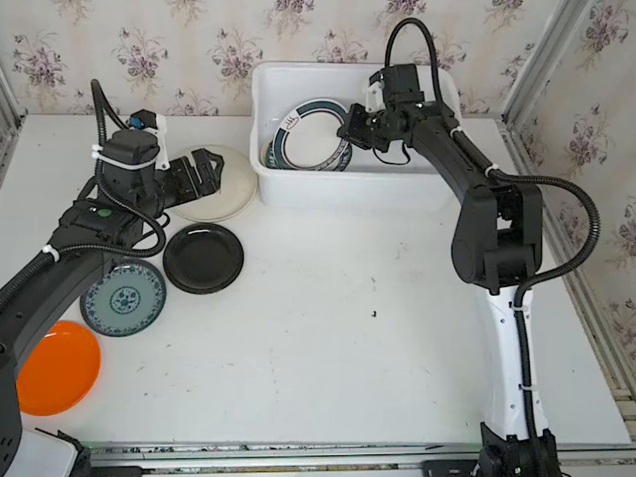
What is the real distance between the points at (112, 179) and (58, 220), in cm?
8.1
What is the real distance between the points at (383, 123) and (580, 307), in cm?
49.5
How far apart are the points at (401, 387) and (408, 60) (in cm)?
69.7
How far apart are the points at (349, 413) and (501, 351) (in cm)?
27.4
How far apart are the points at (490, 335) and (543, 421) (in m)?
0.123
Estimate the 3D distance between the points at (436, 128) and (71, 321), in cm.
67.9
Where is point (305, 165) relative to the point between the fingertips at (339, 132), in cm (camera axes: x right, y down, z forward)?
-6.7, 6.8, 2.2
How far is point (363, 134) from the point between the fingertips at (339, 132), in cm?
10.6
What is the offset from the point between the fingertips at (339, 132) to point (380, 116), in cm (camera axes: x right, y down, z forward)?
4.9, -1.9, -13.5
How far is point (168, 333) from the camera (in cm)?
92.3
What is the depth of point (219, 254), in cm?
99.2
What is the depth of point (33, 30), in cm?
113.9
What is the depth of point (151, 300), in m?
0.933
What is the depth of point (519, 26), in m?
1.120
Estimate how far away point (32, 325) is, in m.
0.575
